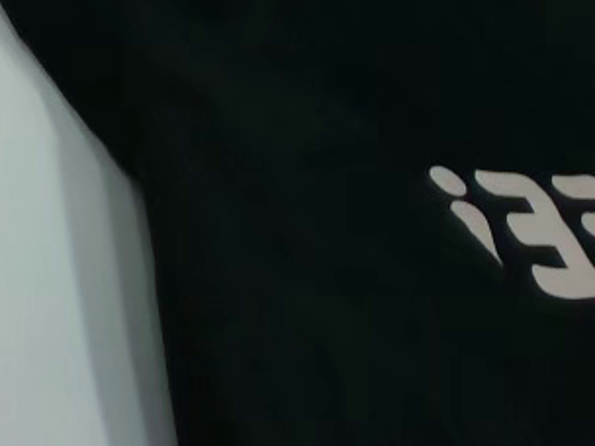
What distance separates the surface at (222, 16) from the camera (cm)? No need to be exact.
approx. 38 cm

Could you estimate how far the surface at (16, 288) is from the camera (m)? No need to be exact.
approx. 0.26 m

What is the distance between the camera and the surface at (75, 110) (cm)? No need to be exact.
approx. 32 cm

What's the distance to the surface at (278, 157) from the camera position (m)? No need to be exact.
approx. 0.34 m

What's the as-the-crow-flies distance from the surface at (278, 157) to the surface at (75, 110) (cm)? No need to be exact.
approx. 6 cm

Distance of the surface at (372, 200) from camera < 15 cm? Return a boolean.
false

